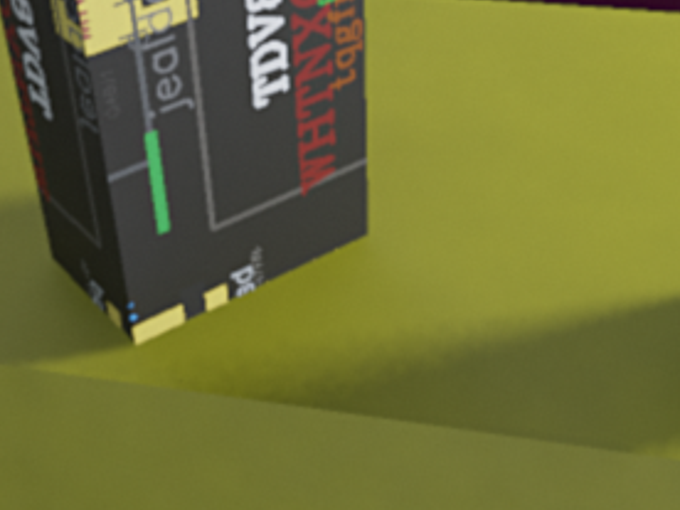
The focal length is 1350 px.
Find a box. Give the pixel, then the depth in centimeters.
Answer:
(186, 35), 40.4 centimeters

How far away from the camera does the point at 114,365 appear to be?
44.4cm

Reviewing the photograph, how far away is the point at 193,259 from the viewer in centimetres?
44.9

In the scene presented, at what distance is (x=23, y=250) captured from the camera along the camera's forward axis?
1.631ft

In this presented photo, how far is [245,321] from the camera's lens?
46.1 cm
